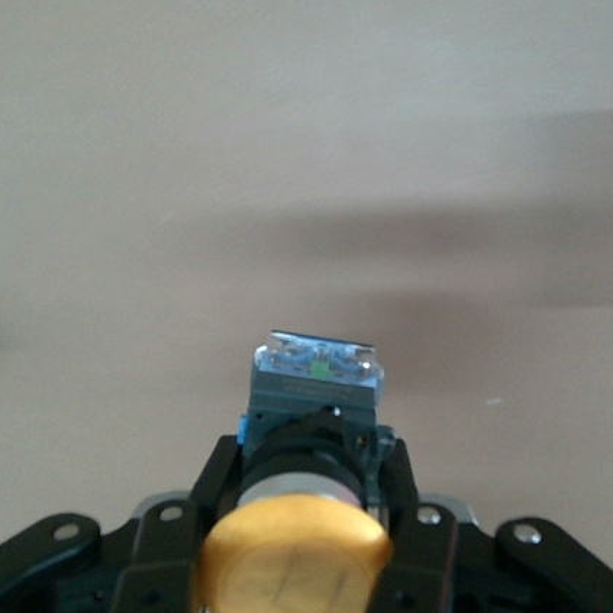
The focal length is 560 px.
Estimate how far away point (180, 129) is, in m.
0.326
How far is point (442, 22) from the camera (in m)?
0.304
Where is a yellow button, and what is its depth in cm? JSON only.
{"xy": [286, 554], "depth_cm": 9.3}
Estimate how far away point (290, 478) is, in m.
0.107
